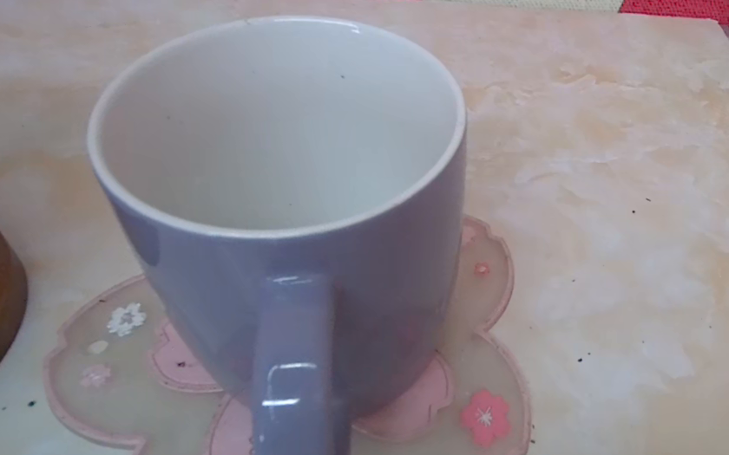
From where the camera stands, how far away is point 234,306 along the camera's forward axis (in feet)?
0.48

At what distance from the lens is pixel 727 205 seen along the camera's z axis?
0.829 feet

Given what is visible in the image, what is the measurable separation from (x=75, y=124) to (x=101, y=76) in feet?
0.13

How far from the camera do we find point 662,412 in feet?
0.61

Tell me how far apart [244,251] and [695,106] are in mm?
293

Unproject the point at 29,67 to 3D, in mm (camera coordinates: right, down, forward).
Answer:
(-154, -74, 357)

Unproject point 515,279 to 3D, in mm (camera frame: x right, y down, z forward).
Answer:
(62, 20, 233)

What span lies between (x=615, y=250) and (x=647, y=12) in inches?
10.67

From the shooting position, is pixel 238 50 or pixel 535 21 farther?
pixel 535 21

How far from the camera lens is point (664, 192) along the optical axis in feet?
0.86

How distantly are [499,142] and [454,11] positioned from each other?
136 mm

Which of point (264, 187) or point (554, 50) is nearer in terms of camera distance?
point (264, 187)

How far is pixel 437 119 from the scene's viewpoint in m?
0.17

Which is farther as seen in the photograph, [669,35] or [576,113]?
[669,35]

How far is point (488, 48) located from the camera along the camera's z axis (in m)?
0.37

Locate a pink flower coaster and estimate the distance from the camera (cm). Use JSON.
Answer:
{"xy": [483, 445], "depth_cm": 18.6}

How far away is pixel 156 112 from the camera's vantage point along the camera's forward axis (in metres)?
0.18

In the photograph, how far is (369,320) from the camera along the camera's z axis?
0.15 metres
